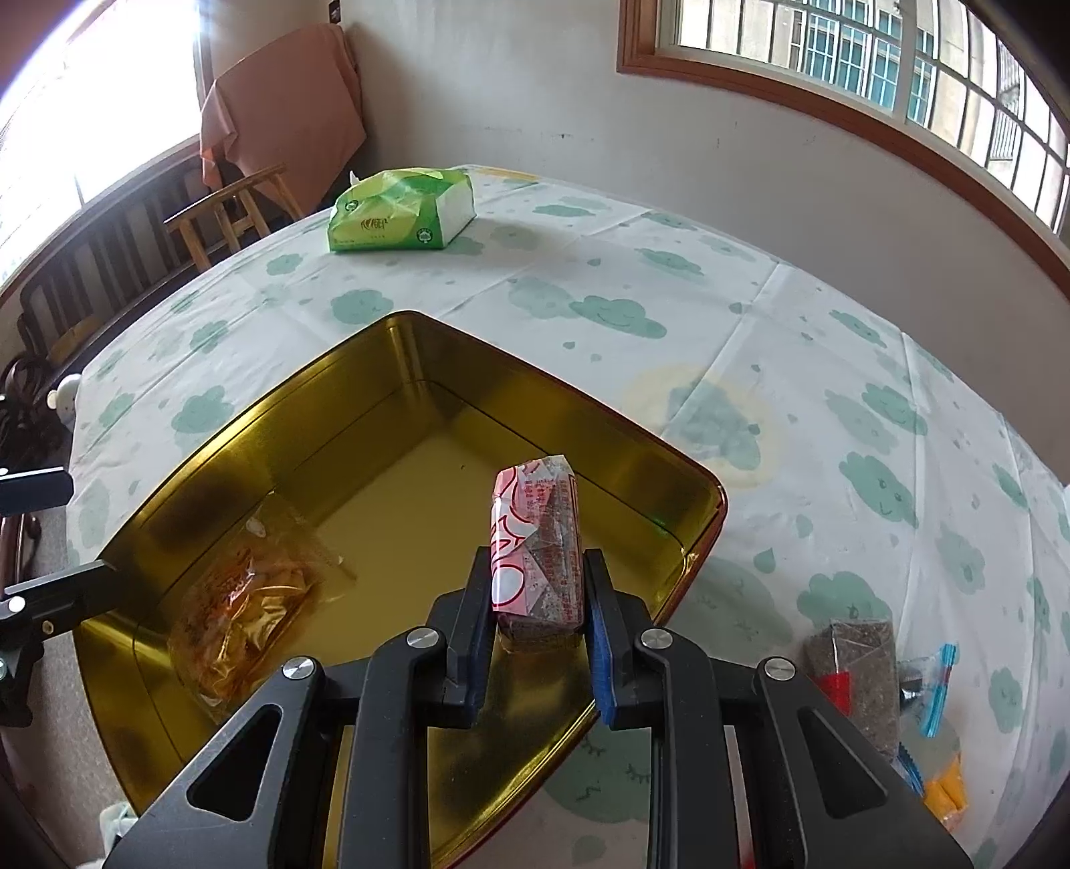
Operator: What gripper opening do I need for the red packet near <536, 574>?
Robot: 0.9 inches
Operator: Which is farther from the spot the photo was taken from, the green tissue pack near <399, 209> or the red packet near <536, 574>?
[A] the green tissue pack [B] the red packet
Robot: A
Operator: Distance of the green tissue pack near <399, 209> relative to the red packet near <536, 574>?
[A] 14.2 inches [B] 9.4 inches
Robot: A
